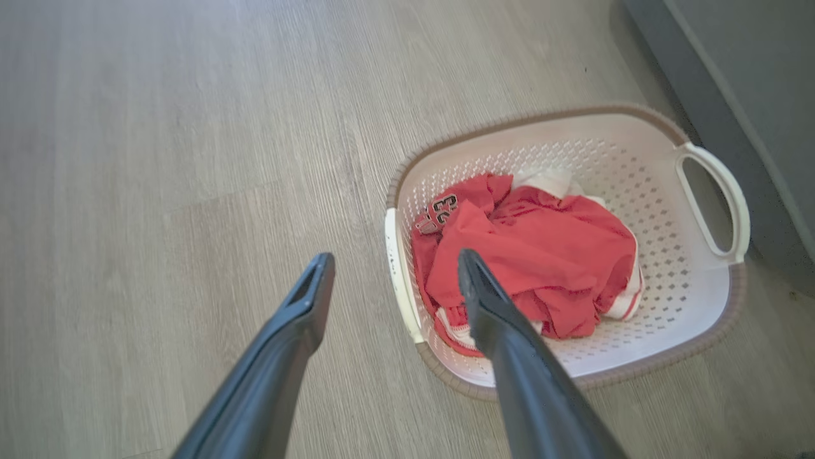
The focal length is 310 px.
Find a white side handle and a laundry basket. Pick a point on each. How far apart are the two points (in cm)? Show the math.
White side handle: pixel (391, 238), depth: about 26.3 cm
Laundry basket: pixel (624, 150), depth: about 31.9 cm
Offset in the image plane: about 25.4 cm
Depth offset = 31.9 - 26.3 = 5.6 cm
Total distance = sqrt(offset in the image plane^2 + depth offset^2) = sqrt(25.4^2 + 5.6^2) = 26.0 cm
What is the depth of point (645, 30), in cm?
41.0
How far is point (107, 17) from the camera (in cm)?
54.9
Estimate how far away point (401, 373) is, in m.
0.380
